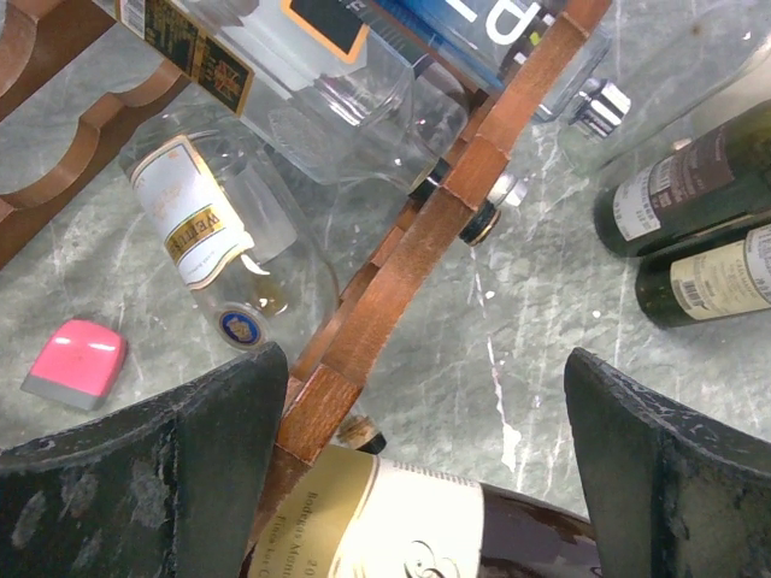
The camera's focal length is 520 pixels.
1. How far are the fingers' ends from the wine rack at (418, 260) in centimeters?
4.4 cm
